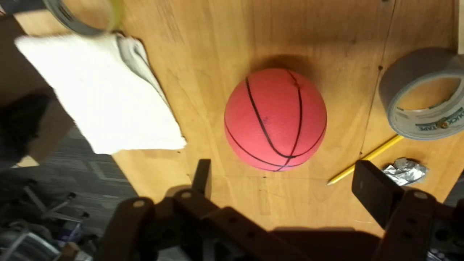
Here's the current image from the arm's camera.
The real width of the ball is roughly 10.3 centimetres.
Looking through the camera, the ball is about 25.0 centimetres away.
